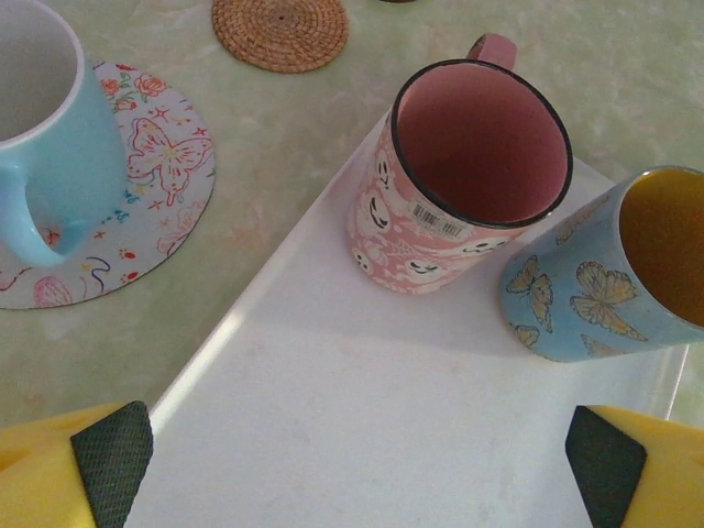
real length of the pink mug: 128 mm.
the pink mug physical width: 80 mm.
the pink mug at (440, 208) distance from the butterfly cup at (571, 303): 107 mm.
